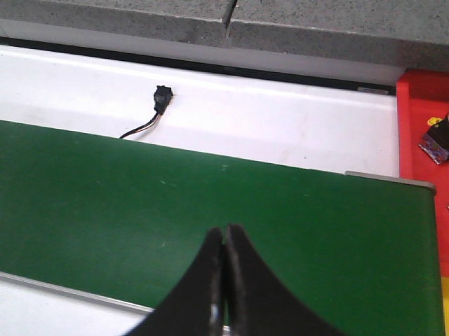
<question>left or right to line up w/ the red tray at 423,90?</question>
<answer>Should be right.</answer>
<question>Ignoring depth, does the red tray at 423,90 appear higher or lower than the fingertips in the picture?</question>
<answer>In the picture, the red tray at 423,90 appears higher than the fingertips.</answer>
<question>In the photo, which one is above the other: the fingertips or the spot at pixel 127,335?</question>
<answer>The fingertips appear above the spot at pixel 127,335 in the photo.</answer>
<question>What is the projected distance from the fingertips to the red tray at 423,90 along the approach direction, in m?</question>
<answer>Still 0.336 m.</answer>
